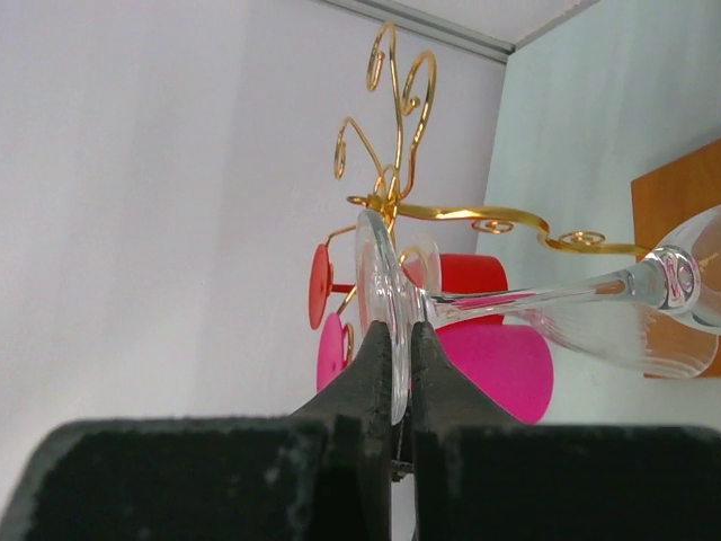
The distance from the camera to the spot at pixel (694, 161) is 43.3 centimeters.
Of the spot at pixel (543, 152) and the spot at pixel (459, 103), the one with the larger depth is the spot at pixel (459, 103).
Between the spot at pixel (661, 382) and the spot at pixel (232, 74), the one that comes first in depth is the spot at pixel (661, 382).
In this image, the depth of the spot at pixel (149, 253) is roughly 77.2 centimeters.
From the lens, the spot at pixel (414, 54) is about 84.9 centimeters away.
